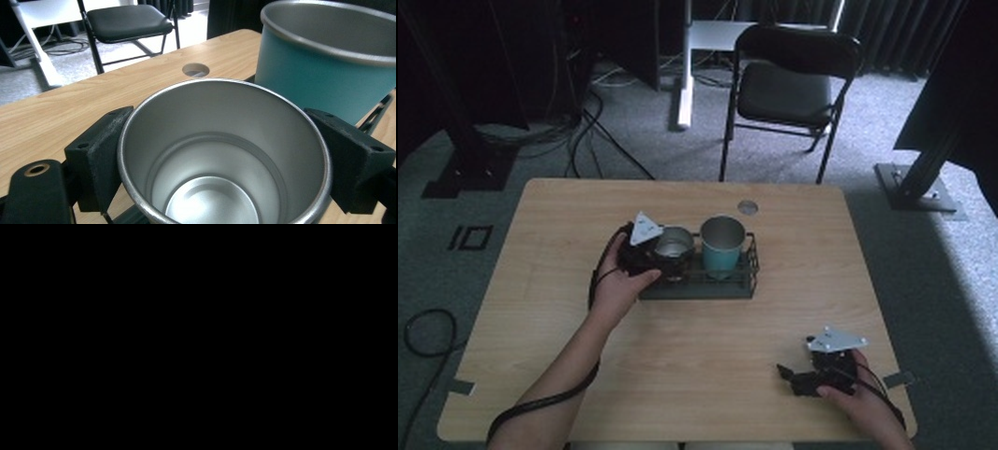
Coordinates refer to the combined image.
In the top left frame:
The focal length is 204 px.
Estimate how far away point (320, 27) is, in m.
0.14
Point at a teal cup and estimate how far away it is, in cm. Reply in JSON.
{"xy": [328, 61], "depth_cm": 8.8}
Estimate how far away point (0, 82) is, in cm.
126.9
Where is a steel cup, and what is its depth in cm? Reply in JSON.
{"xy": [224, 154], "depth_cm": 11.8}
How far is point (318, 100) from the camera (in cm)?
10.2
